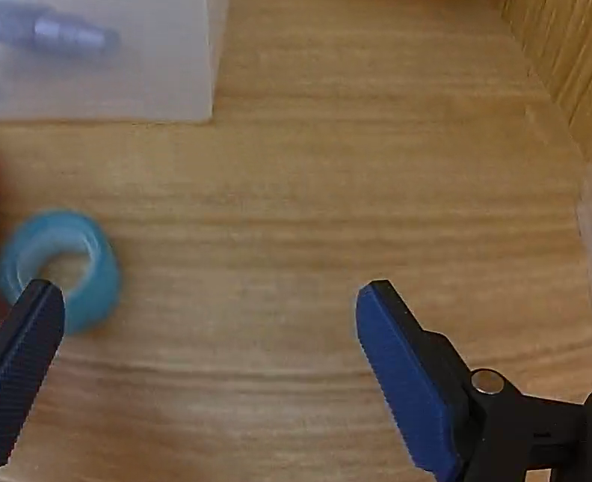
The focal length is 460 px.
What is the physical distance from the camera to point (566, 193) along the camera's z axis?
0.593 feet

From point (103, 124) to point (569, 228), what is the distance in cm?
20.9

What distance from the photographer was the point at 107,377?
0.429 feet

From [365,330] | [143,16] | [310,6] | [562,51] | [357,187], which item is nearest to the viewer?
[365,330]

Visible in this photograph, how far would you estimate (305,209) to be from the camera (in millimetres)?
170

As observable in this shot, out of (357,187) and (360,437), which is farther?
(357,187)

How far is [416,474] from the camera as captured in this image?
4.81 inches

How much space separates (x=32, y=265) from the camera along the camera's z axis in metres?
0.139

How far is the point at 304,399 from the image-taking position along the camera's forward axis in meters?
0.133

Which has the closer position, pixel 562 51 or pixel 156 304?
pixel 156 304

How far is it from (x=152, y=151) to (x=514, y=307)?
15.4 centimetres

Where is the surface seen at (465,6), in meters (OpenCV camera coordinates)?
(0.117, -0.145, 0.259)

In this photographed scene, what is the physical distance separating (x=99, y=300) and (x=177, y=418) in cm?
4.4

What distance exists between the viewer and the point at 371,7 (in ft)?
0.822

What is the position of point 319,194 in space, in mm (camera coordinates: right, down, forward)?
(9, -17, 174)

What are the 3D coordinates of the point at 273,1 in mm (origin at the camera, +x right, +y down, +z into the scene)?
(-9, -140, 247)

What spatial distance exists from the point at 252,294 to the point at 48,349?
0.072 meters

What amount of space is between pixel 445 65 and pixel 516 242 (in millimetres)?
107

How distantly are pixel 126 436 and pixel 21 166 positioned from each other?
12.5cm

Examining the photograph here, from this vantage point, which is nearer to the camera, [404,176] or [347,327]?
[347,327]

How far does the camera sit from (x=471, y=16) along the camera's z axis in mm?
253

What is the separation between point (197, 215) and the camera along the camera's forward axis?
0.165 metres

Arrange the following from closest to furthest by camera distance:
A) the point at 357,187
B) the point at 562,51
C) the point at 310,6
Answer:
the point at 357,187
the point at 562,51
the point at 310,6
